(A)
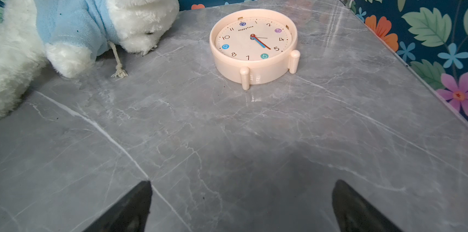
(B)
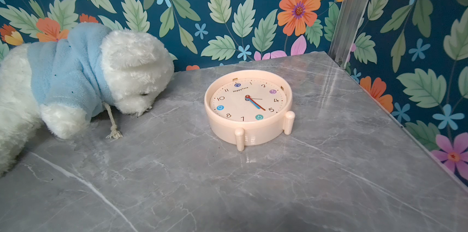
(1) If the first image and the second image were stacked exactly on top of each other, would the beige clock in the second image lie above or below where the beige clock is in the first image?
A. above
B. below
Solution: B
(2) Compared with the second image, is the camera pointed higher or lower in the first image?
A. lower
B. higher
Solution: A
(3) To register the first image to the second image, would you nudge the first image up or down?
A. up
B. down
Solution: B
